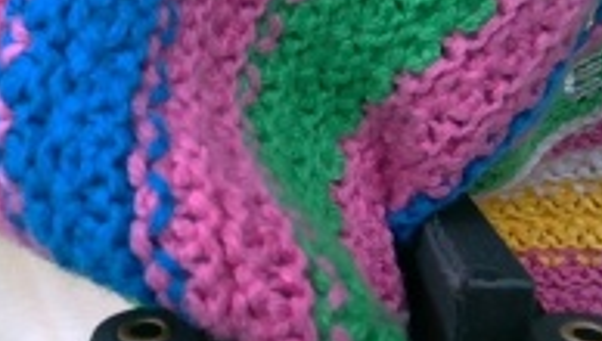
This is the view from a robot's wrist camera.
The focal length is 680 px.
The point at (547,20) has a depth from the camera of 3.1 inches.
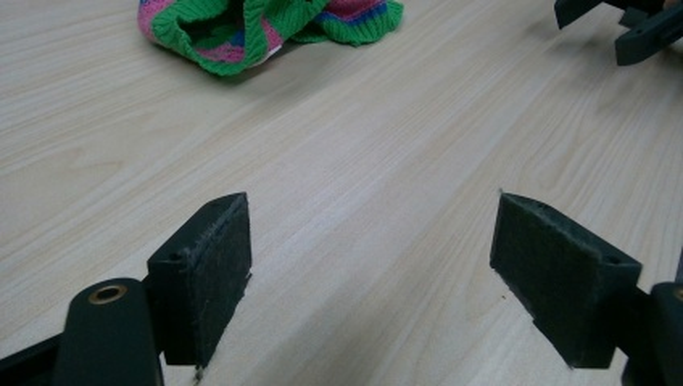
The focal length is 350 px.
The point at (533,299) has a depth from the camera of 3.2 inches.
